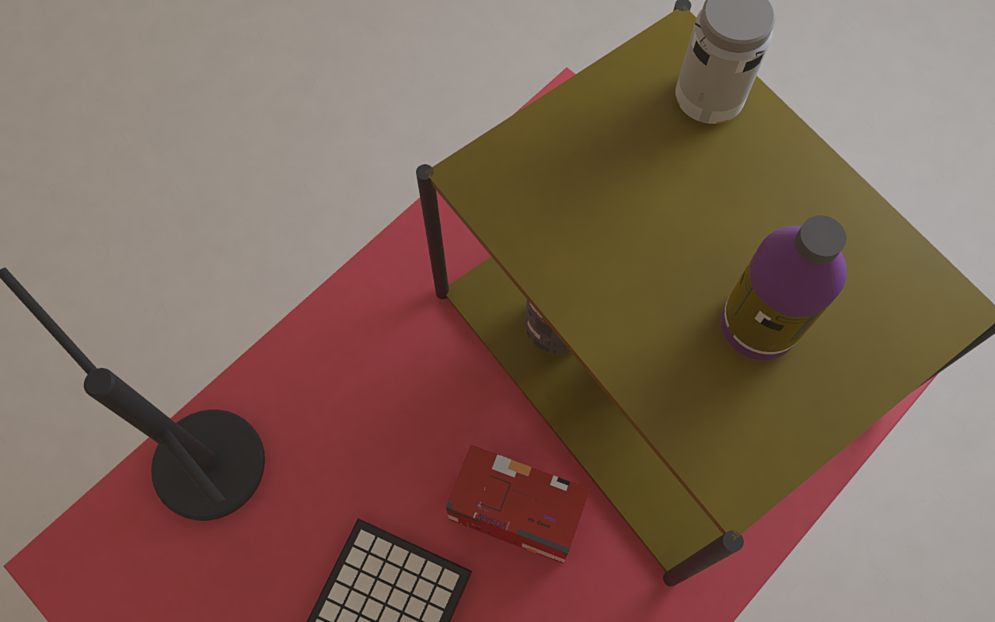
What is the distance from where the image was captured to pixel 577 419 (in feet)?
3.255

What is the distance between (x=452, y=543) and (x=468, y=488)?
0.294 feet

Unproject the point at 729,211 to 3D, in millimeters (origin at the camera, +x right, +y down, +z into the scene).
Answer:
(200, -86, 791)

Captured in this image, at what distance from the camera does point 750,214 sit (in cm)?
79.0

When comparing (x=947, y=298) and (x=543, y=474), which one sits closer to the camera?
(x=947, y=298)

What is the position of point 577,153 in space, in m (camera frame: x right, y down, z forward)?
(0.071, -0.139, 0.813)

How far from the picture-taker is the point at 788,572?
1853 mm

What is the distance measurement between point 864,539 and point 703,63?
4.699 feet

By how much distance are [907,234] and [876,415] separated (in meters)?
0.167

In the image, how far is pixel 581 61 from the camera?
7.614 feet

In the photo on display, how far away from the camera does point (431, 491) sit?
3.194 feet

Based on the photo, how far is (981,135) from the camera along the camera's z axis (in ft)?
7.337

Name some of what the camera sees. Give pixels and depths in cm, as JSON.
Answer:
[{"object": "jar", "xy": [724, 57], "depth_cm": 73.5}]

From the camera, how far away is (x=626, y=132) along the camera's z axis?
2.694ft

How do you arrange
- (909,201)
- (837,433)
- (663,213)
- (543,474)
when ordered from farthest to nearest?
(909,201)
(543,474)
(663,213)
(837,433)

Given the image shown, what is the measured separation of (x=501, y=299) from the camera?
41.14 inches

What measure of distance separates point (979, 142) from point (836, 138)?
13.66 inches

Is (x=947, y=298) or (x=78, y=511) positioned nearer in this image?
(x=947, y=298)
